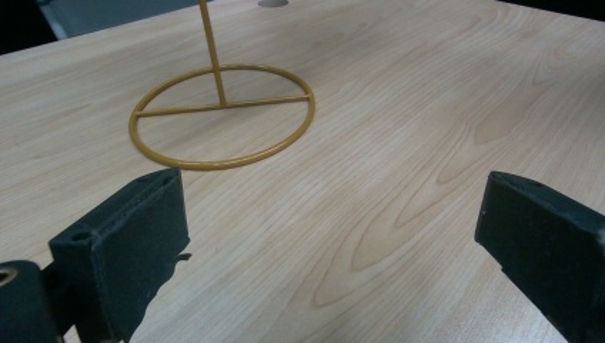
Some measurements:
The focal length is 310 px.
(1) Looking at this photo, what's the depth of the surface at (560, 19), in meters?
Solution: Somewhere near 0.425 m.
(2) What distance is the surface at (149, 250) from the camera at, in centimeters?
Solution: 7.3 cm from the camera.
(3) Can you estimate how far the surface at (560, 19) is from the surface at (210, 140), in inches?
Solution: The distance is about 19.7 in.
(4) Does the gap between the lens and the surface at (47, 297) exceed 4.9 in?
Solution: no
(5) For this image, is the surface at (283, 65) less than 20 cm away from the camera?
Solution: no
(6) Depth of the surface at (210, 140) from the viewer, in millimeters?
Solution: Close to 244 mm.
